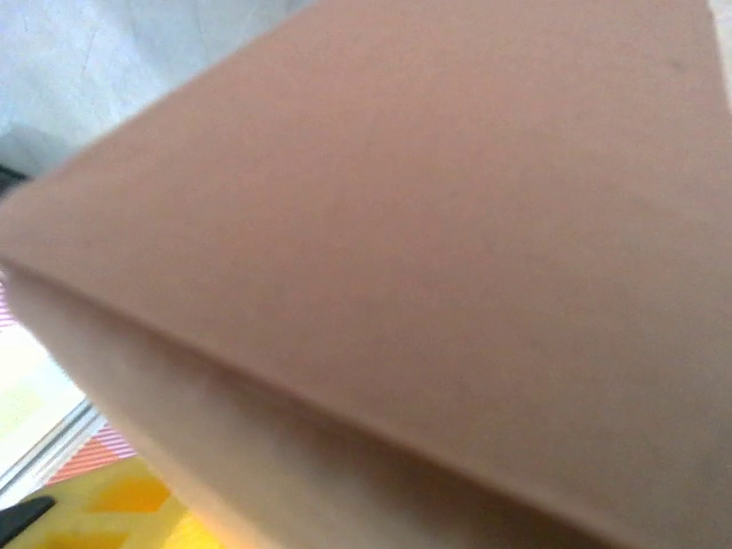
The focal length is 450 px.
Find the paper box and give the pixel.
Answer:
(400, 253)

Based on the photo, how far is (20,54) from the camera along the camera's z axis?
20.8 cm

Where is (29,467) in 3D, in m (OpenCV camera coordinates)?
(-0.497, 0.287, 0.667)

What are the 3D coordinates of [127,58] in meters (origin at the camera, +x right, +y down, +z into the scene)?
(-0.089, -0.083, 0.171)

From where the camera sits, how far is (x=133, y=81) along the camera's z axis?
0.583 ft

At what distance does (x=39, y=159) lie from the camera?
27.7cm

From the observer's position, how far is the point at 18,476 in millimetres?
659

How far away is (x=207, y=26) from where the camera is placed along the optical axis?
140 mm

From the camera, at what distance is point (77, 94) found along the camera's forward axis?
20.5cm

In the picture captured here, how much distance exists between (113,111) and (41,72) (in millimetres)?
46

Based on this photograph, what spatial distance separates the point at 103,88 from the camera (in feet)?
0.629

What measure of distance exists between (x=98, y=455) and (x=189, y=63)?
0.756 meters

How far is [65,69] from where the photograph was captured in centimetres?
19.6
